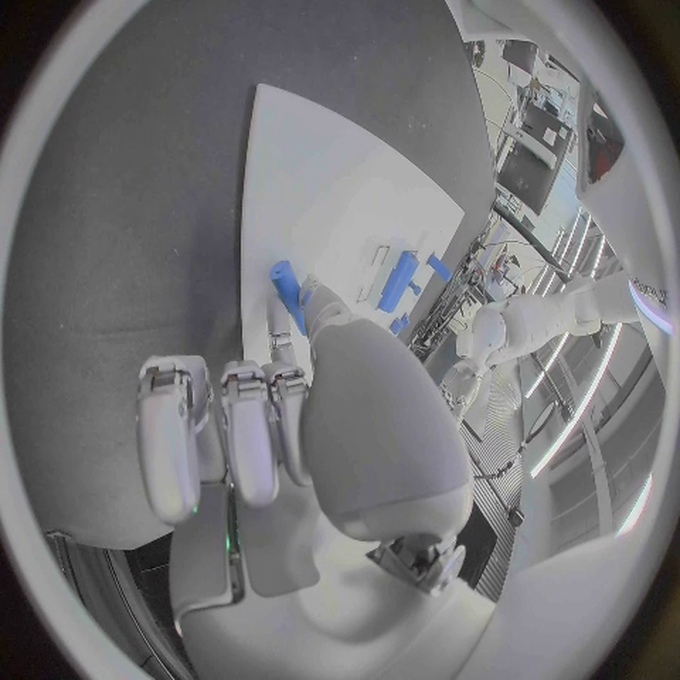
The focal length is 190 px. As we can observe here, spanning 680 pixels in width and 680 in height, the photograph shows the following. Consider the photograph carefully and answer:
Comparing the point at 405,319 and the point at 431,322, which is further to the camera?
the point at 431,322

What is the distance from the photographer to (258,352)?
0.16 meters

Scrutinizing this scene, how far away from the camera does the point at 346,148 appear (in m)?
0.10

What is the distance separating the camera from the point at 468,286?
2.302ft

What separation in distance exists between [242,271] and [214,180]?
46 mm

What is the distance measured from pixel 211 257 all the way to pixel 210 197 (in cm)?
2.8

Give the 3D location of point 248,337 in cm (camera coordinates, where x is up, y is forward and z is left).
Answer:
(0.1, 14.2, 6.7)

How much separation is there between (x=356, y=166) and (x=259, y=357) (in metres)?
0.15

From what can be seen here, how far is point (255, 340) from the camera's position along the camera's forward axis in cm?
14.9

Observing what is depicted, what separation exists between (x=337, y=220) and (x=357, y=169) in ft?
0.11

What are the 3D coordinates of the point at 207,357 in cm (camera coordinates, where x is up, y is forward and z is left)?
(-1.1, 12.8, 9.7)

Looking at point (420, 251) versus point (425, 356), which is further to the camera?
point (425, 356)

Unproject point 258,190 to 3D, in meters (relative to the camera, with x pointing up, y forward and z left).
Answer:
(0.062, 0.083, 0.039)

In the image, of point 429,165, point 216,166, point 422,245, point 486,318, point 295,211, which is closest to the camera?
point 216,166

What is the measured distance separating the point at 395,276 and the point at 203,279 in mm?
185

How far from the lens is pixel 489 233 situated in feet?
1.87

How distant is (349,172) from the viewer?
108mm

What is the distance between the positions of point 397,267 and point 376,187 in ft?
0.29

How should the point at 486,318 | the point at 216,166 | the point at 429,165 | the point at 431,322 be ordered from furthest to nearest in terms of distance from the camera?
the point at 431,322, the point at 486,318, the point at 429,165, the point at 216,166

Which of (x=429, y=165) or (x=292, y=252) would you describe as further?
(x=429, y=165)

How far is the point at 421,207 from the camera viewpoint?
0.19m

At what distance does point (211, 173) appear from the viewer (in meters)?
0.07

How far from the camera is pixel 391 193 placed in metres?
0.14
